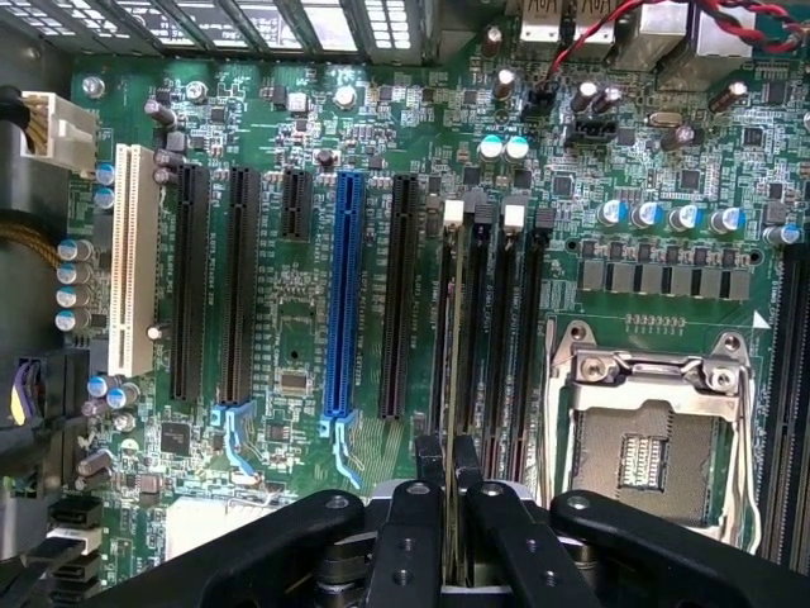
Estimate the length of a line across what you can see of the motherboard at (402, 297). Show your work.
True size: about 26.8 cm
Edge pixels: (75, 316), (782, 277)
Apparent size = sqrt((782 - 75)^2 + (316 - 277)^2) = 708 px
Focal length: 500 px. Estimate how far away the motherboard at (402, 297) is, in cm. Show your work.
Depth = focal length * true size / apparent size = 500 * 26.8 / 708 = 18.9 cm
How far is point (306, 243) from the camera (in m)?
0.192
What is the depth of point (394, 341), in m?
0.183
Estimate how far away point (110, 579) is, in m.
0.205
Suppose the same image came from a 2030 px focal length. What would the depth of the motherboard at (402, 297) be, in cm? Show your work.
Depth = focal length * true size / apparent size = 2030 * 26.8 / 708 = 76.8 cm
